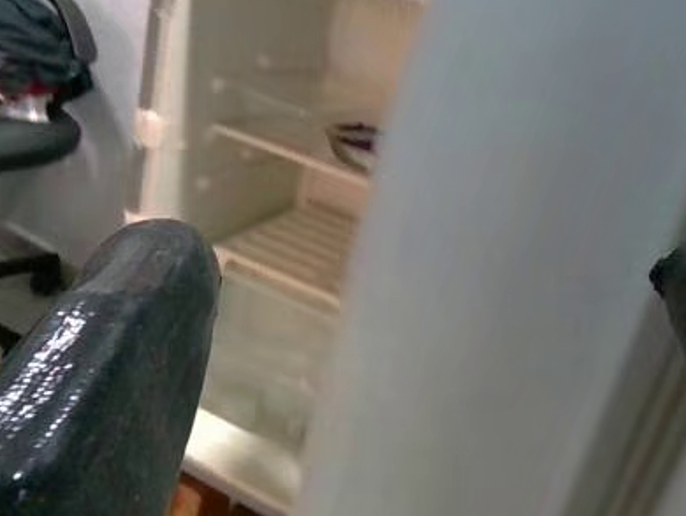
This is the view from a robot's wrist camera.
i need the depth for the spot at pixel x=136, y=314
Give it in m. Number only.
0.074
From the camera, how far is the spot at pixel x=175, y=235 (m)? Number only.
0.094
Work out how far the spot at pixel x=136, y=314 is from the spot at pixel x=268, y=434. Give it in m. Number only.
0.922
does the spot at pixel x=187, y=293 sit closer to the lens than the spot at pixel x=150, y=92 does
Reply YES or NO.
YES
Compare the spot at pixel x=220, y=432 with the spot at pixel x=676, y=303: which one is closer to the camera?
spot at pixel x=676, y=303
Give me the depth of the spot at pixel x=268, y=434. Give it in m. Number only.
0.965
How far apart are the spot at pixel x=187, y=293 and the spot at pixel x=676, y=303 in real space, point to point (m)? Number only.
0.064
